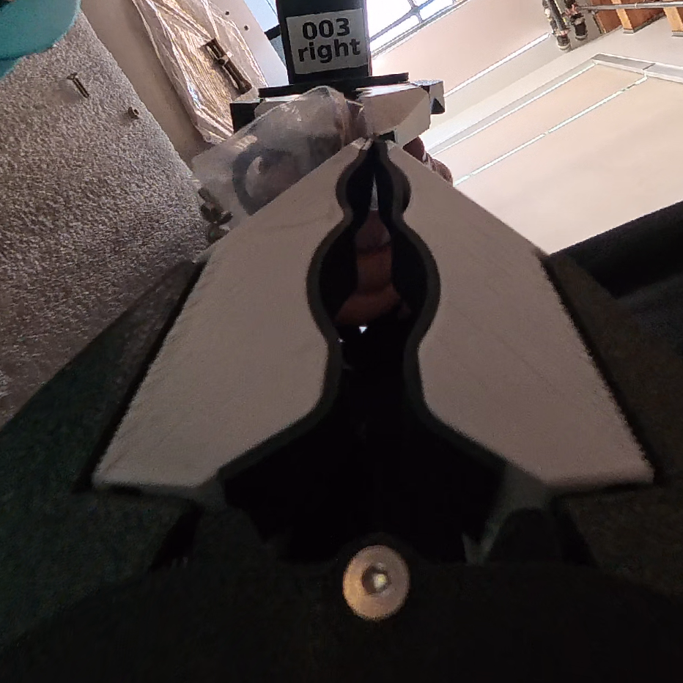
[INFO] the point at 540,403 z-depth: 0.074 m
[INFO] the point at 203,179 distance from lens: 0.162 m
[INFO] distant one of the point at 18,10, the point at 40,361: the point at 40,361
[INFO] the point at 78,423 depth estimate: 0.076 m
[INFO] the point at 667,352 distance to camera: 0.078 m
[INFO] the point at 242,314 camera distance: 0.087 m
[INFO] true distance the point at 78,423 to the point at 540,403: 0.055 m
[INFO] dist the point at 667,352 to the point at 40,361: 0.149 m
